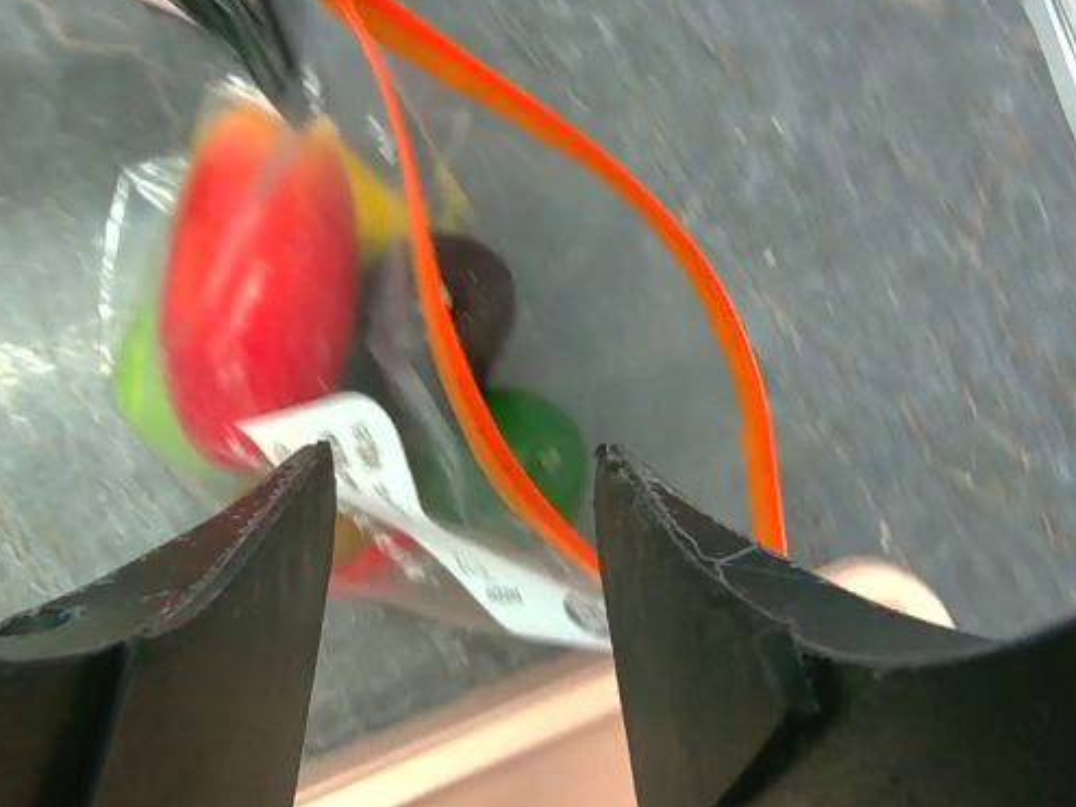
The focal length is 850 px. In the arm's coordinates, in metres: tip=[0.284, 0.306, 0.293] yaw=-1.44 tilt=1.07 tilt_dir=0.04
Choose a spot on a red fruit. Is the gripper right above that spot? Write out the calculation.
Red fruit: at (259, 303)
Spot straight below the gripper: (421, 470)
Offset right in the image ≈ -0.044 m
Offset up in the image ≈ 0.050 m
Image right, in the arm's axes = (cos(yaw), sin(yaw)) = (cos(-1.44), sin(-1.44)) = (0.130, -0.991)
Image up, in the arm's axes = (-sin(yaw), cos(yaw)) = (0.991, 0.130)
Move = offset right × image right + offset up × image up = -0.044 × (0.130, -0.991) + 0.050 × (0.991, 0.130) = (0.044, 0.050) m
Goal = tip + move = (0.284, 0.306) + (0.044, 0.050) = (0.328, 0.356) m
Length of the move = √(0.044² + 0.050²) = 0.067 m
Lined up (within 0.02 m)? 0.067 ≥ 0.02, so no
